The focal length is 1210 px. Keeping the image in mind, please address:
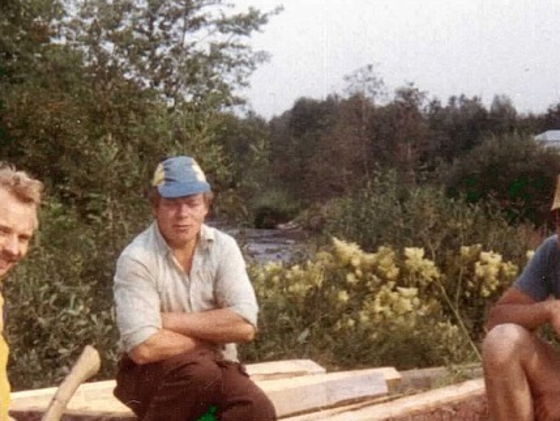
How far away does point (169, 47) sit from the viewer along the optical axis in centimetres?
456

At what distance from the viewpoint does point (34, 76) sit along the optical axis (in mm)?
5106

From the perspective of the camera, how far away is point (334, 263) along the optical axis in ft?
25.1

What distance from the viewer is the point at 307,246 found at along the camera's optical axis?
8.05 m

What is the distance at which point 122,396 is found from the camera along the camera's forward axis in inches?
151

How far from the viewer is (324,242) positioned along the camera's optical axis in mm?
8420

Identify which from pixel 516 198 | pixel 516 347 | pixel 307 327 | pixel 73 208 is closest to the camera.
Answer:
pixel 516 347

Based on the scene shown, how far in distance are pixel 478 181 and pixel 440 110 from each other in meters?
0.61

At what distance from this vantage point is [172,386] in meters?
3.65

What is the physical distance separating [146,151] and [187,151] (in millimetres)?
184

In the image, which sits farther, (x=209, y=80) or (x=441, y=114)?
(x=441, y=114)

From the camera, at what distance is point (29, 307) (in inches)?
202

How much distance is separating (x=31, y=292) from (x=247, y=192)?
1685mm

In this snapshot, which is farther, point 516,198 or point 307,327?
point 516,198

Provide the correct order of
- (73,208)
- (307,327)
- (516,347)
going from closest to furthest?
(516,347) → (73,208) → (307,327)

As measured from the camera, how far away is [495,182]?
29.0 feet

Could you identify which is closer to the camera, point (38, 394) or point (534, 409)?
point (534, 409)

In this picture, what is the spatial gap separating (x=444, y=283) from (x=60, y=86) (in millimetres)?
3737

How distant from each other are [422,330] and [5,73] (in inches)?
122

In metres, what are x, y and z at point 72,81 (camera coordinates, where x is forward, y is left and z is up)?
(4.76, 0.82, 0.51)

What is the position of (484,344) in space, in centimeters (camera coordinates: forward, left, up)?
(342, -57, -38)

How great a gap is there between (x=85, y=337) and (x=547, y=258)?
2445 millimetres

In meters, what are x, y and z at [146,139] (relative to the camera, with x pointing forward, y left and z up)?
(5.06, 0.56, 0.30)
